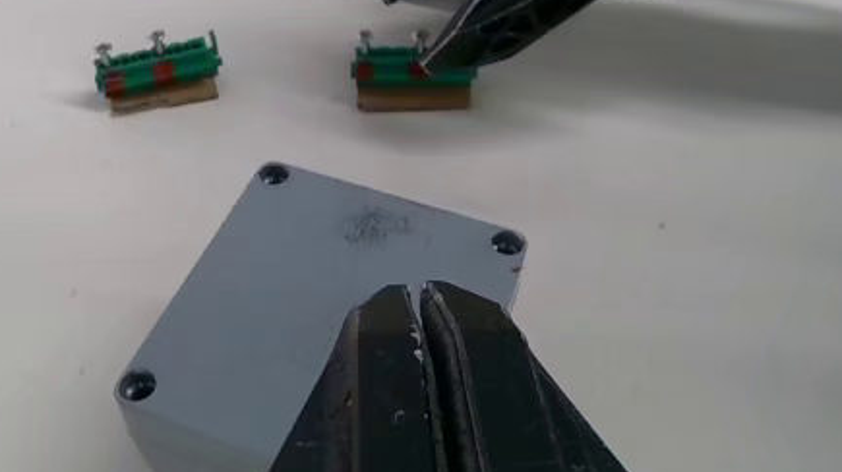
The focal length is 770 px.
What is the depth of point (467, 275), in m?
0.18
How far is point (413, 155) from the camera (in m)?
0.28
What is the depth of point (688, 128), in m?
0.29
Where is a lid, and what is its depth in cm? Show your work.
Pixel: (353, 273)
Endpoints: (141, 451), (423, 205)
Apparent size = sqrt((423 - 141)**2 + (451 - 205)**2) = 374 px
Real size ~ 8.8 cm
Distance from the camera = focal length * real size / apparent size = 770 * 8.8 / 374 = 18.1 cm
